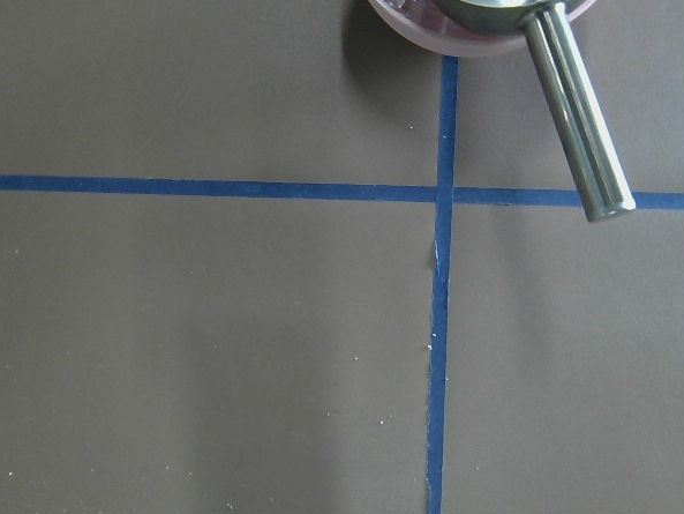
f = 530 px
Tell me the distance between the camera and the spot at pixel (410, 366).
33 centimeters

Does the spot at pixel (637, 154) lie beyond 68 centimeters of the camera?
no

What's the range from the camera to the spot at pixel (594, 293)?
33 centimeters

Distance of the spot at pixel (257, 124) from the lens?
34 centimeters

